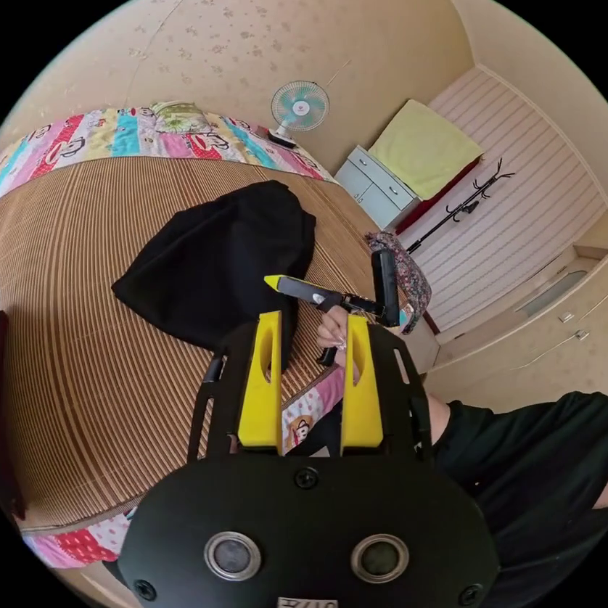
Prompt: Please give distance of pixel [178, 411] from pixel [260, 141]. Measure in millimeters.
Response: They're about 1609 millimeters apart.

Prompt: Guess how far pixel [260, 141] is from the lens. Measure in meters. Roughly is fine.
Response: Looks like 1.18 meters.

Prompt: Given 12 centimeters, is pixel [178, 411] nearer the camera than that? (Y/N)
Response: N

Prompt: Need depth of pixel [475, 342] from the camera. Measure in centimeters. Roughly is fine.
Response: Roughly 196 centimeters.

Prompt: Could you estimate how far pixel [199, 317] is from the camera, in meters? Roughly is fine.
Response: It's about 0.37 meters away.

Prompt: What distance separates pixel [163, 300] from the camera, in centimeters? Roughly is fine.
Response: It's 34 centimeters away.

